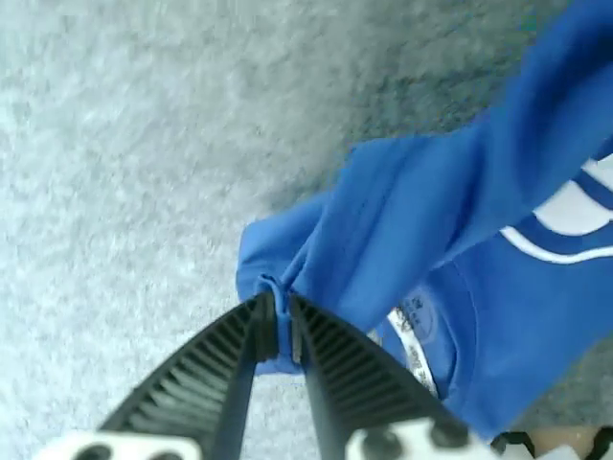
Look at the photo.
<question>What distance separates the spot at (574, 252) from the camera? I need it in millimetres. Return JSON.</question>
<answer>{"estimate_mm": 196}</answer>
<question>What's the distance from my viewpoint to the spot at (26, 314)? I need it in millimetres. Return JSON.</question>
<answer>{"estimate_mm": 275}</answer>
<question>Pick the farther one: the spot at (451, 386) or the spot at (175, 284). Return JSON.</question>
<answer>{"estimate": "spot at (175, 284)"}</answer>
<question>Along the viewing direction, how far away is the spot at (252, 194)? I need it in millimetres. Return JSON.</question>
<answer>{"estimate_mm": 236}</answer>
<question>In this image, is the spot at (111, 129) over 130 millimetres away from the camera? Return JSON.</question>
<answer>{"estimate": true}</answer>
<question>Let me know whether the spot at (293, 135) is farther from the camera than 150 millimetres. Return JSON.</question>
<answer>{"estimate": true}</answer>
